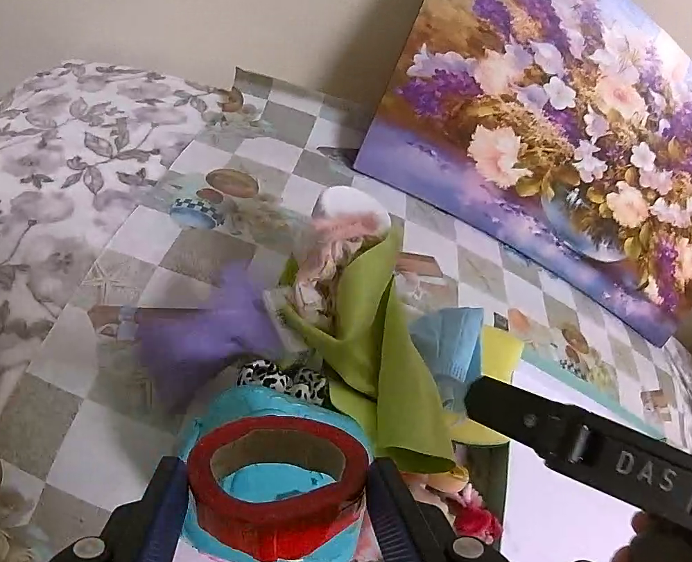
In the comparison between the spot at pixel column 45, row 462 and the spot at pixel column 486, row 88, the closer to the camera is the spot at pixel column 45, row 462.
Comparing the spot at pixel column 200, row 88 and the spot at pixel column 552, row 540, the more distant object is the spot at pixel column 200, row 88.
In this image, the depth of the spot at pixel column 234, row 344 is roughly 23.1cm.
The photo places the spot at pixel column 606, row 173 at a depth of 46.9cm.
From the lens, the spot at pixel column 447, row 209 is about 51.4cm away.
